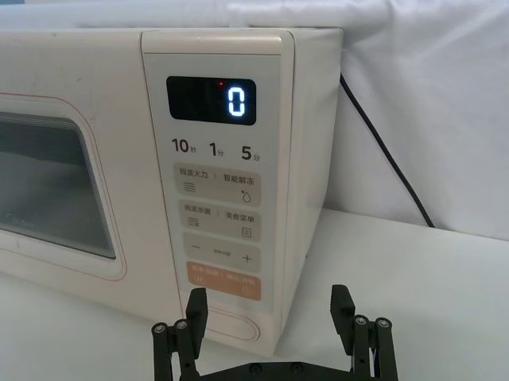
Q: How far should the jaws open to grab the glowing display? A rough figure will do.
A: That'd be about 23 mm.
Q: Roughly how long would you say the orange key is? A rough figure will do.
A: About 59 mm.
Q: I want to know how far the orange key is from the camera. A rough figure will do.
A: The depth is 232 mm.
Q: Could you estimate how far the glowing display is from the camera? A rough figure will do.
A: It's 172 mm away.
